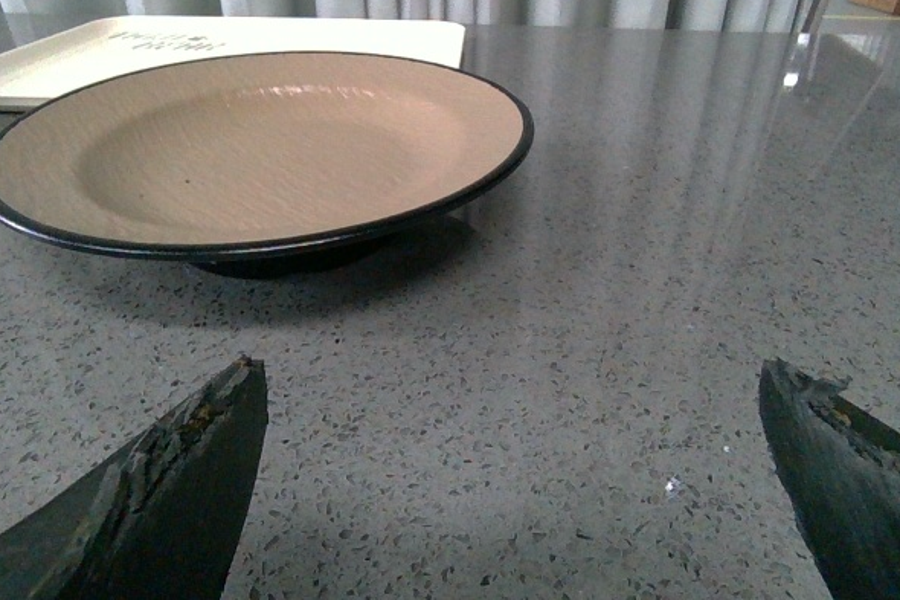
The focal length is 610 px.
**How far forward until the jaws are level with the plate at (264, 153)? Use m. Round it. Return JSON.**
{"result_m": 0.22}

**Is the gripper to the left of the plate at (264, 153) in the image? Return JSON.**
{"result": false}

